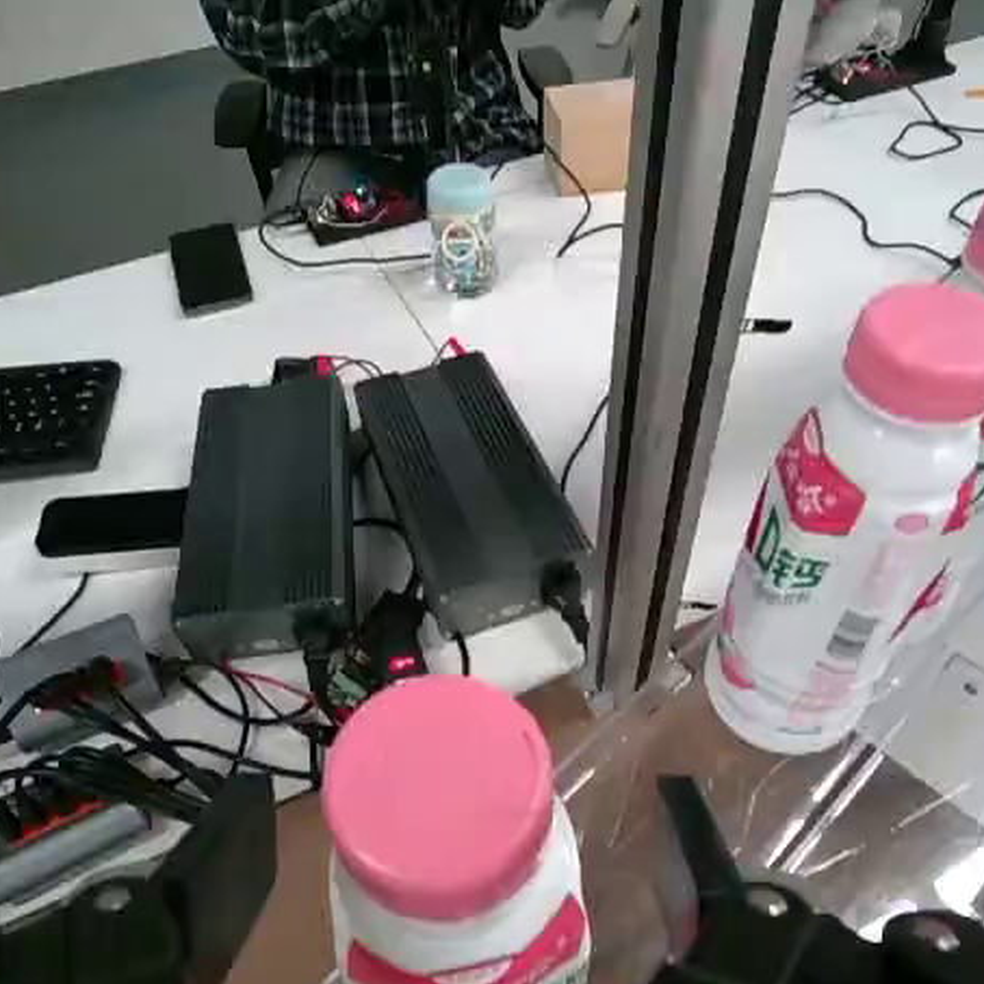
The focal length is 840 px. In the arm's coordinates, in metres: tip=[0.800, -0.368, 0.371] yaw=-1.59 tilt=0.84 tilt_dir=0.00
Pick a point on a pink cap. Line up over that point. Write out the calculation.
Pink cap: at (438, 768)
Where the gripper would land: (468, 802)
Error right in the picture ≈ -0.003 m
Error up in the picture ≈ -0.001 m
Picture right, in the arm's axes = (cos(yaw), sin(yaw)) = (cos(-1.59), sin(-1.59)) = (-0.019, -1.000)
Picture up, in the arm's axes = (-sin(yaw), cos(yaw)) = (1.000, -0.019)
Move = error right × picture right + error up × picture up = -0.003 × (-0.019, -1.000) + (-0.001) × (1.000, -0.019) = (-0.001, 0.003) m
Target = tip + move = (0.800, -0.368) + (-0.001, 0.003) = (0.799, -0.365) m
Length of the move = √((-0.001)² + 0.003²) = 0.003 m
Already lined up (within 0.02 m)? 0.003 < 0.02, so yes
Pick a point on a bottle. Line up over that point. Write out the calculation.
Bottle: at (868, 480)
Where the gripper would land: (468, 802)
Error right in the picture ≈ 0.107 m
Error up in the picture ≈ 0.102 m
Picture right, in the arm's axes = (cos(yaw), sin(yaw)) = (cos(-1.59), sin(-1.59)) = (-0.019, -1.000)
Picture up, in the arm's axes = (-sin(yaw), cos(yaw)) = (1.000, -0.019)
Move = error right × picture right + error up × picture up = 0.107 × (-0.019, -1.000) + 0.102 × (1.000, -0.019) = (0.100, -0.109) m
Target = tip + move = (0.800, -0.368) + (0.100, -0.109) = (0.900, -0.477) m
Length of the move = √(0.100² + (-0.109)²) = 0.148 m
Already lined up (within 0.02 m)? 0.148 ≥ 0.02, so no
